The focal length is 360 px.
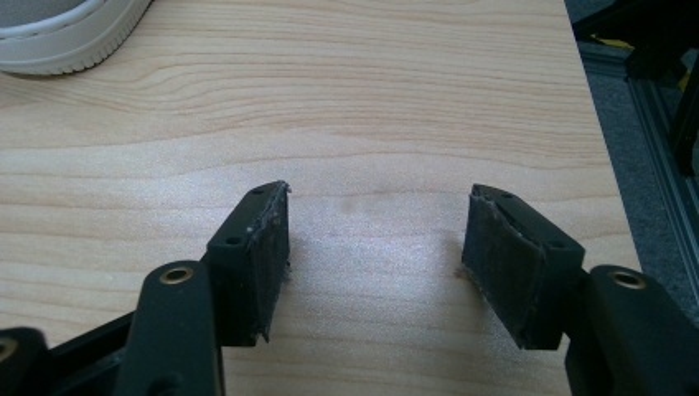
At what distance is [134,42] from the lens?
155 mm

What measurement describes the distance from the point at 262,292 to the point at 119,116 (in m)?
0.11

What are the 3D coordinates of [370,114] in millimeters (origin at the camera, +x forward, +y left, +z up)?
(137, -8, 32)

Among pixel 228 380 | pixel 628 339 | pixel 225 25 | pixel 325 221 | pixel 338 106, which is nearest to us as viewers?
pixel 628 339

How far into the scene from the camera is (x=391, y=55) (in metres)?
0.15

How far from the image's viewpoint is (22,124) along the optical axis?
0.13 metres

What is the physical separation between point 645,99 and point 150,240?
111.4 centimetres

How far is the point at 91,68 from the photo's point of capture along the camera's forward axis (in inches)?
5.76

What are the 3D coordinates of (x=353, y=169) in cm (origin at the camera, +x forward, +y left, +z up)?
(12.4, -0.2, 1.0)

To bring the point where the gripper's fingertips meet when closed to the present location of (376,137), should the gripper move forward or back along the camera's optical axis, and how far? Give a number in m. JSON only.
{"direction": "forward", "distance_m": 0.019}

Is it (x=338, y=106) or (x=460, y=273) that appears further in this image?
(x=338, y=106)

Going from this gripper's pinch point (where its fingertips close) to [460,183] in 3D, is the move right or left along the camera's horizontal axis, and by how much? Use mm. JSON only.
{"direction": "right", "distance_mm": 29}

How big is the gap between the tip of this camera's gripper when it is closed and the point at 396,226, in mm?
7

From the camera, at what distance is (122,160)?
0.409 feet

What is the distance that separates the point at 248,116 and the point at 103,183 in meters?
0.05

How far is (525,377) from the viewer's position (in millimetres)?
94

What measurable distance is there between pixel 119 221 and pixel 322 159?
0.07m

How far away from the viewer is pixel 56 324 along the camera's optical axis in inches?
3.87

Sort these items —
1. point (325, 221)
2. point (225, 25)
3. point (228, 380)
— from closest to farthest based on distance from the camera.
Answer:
point (228, 380) < point (325, 221) < point (225, 25)

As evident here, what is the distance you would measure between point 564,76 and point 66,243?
0.631 feet

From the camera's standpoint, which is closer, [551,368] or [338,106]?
[551,368]

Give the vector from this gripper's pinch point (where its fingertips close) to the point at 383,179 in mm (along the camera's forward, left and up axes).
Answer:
(10, -3, 13)

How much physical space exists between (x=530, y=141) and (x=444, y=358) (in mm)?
84

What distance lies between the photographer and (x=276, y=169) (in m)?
0.12

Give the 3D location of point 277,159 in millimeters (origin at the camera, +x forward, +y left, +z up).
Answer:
(126, 25, 13)

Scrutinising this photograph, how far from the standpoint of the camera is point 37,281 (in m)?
0.10

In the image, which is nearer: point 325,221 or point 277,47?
point 325,221
